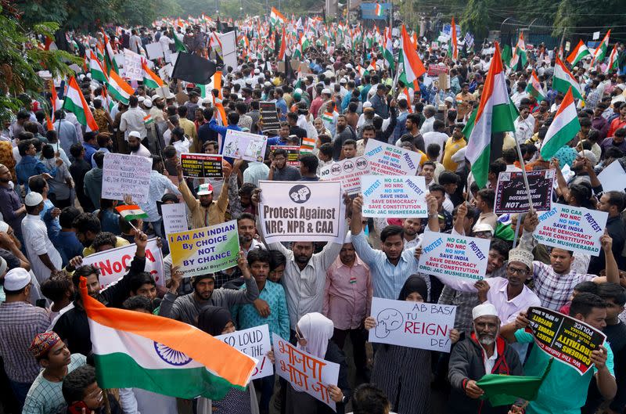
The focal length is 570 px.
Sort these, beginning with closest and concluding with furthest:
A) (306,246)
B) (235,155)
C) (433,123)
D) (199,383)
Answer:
(199,383), (306,246), (235,155), (433,123)

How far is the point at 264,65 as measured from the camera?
2495cm

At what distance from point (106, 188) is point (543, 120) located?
972 centimetres

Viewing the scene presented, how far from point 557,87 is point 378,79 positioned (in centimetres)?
569

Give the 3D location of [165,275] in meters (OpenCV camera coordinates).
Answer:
(-1.55, 0.71, 5.93)

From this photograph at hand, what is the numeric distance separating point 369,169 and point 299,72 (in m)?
12.5

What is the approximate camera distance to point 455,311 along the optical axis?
15.2ft

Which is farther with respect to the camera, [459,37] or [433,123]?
[459,37]

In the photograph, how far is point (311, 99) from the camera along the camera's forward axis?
17.0m

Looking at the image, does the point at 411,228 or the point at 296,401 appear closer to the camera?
the point at 296,401

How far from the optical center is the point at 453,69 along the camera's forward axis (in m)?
19.4

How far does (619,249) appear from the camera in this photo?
6.54 m

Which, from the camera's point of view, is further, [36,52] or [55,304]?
[36,52]

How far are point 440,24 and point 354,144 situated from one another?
42.0 m

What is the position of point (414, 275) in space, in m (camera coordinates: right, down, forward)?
(0.91, 0.62, 5.05)

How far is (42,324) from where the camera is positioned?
15.3 feet

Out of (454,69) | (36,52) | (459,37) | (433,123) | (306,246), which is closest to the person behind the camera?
(306,246)

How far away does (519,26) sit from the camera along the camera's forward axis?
38750mm

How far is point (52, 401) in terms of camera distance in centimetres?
385

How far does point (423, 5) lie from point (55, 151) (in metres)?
46.0

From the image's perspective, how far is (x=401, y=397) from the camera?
15.5 ft

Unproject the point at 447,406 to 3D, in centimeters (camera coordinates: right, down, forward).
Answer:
(135, 201, 570)

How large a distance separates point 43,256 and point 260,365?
3.22m
